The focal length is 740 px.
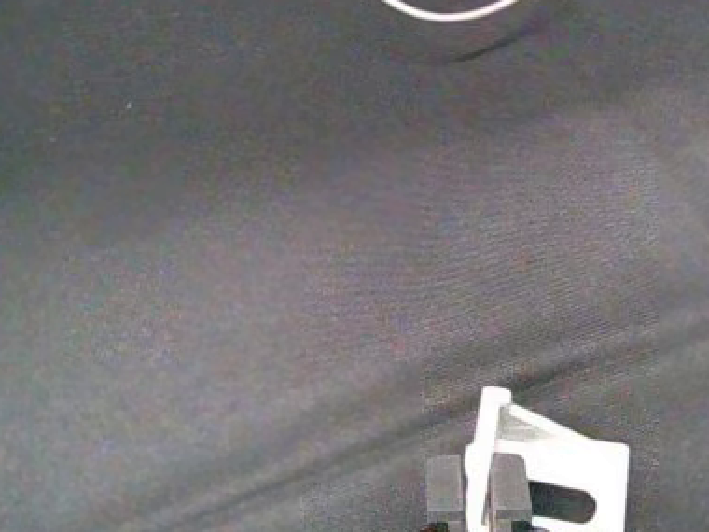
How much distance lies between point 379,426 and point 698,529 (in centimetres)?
9.1

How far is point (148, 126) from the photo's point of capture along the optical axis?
29.0cm

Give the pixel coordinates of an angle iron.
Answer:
(553, 475)

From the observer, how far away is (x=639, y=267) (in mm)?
228

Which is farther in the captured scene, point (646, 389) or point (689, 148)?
point (689, 148)

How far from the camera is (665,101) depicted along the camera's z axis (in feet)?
0.841

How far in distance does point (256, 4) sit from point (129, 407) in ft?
0.576

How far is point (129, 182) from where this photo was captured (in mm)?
279

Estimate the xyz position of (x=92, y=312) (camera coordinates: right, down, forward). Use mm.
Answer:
(-87, 15, 256)

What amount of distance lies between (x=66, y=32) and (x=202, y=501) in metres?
0.215

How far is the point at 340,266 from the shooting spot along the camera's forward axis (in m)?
0.247

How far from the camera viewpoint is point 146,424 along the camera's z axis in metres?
0.233

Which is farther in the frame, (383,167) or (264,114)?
(264,114)

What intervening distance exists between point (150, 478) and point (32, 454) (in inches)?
1.57

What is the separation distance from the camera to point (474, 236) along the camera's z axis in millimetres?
244

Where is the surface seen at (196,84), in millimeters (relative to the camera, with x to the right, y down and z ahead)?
(-63, -73, 296)

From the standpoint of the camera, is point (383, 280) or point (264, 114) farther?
point (264, 114)

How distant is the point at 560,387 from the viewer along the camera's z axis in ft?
0.706
